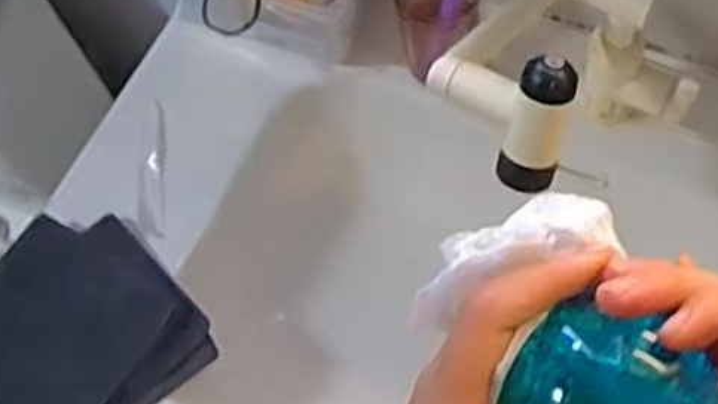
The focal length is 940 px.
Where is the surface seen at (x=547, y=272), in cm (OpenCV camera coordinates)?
(6.0, 2.2, 29.6)

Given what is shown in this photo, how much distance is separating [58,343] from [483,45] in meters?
0.39

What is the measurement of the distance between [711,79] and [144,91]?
49.1cm

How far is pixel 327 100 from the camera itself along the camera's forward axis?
82.6cm

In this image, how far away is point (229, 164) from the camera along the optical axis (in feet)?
2.74

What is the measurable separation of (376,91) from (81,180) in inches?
10.43

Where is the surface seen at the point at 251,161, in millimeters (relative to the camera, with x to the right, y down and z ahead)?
(-92, -37, 826)

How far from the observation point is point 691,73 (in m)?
0.79

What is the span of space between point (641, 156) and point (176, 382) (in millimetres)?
418

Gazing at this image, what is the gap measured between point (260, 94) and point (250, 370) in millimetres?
243

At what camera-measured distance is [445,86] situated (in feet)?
1.83

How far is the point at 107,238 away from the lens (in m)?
0.76

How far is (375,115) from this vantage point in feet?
2.69

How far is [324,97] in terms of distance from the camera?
82.8 centimetres

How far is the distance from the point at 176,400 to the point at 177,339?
45 millimetres

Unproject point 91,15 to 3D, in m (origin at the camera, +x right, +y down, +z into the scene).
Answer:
(-0.338, -0.238, 1.199)

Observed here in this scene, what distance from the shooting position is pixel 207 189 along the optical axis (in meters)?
0.83

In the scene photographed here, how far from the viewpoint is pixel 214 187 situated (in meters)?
0.83
